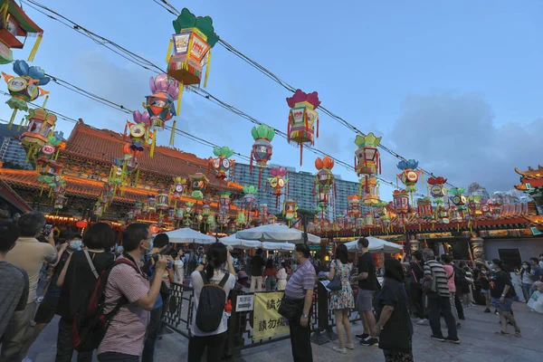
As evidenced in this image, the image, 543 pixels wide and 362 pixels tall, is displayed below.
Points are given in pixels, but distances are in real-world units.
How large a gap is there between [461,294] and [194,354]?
10247 mm

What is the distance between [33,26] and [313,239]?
797 centimetres

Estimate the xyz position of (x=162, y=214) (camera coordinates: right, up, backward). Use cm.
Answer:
(-776, -242, -1897)

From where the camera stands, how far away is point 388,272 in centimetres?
324

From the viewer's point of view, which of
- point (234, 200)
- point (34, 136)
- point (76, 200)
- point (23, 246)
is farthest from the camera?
point (234, 200)

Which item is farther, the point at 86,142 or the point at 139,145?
the point at 86,142

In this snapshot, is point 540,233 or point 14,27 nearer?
point 14,27

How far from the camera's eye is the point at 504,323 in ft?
18.2

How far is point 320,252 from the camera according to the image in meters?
30.3

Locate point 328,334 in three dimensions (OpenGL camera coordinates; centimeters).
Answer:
(113, -302, -525)

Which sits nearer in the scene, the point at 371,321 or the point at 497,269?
the point at 371,321

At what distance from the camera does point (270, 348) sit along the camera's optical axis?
15.3 ft

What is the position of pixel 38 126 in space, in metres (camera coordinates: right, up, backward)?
(-6.88, 1.62, -7.87)

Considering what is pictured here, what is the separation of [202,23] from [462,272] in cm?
967

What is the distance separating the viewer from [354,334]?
562 cm

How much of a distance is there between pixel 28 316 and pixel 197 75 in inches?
163

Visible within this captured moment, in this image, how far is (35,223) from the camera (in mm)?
2809

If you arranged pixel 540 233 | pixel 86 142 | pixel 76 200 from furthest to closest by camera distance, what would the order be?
1. pixel 86 142
2. pixel 76 200
3. pixel 540 233

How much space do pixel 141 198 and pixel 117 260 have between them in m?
19.5

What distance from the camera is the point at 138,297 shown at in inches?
71.7

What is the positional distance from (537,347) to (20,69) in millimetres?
12396

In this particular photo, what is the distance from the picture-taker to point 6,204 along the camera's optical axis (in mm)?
10227

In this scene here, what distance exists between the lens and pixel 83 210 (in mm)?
18391
